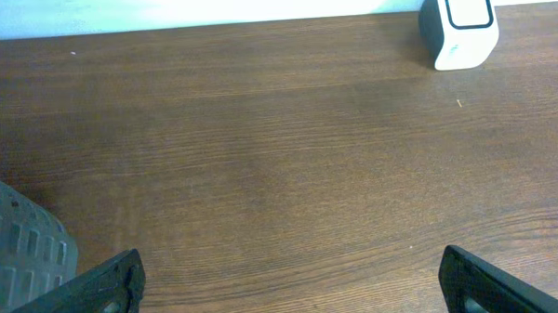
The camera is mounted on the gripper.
How far away along the pointing direction is the grey basket located at (35, 245) from the gripper fingertips? Reply in plain English.
=> In the gripper's forward direction, the gap from the tips to the grey basket located at (35, 245) measures 12.7 centimetres.
From the wrist camera, does the grey basket located at (35, 245) show up left or right of the gripper? Reply in plain English.
=> The side of the gripper that the grey basket located at (35, 245) is on is the left.
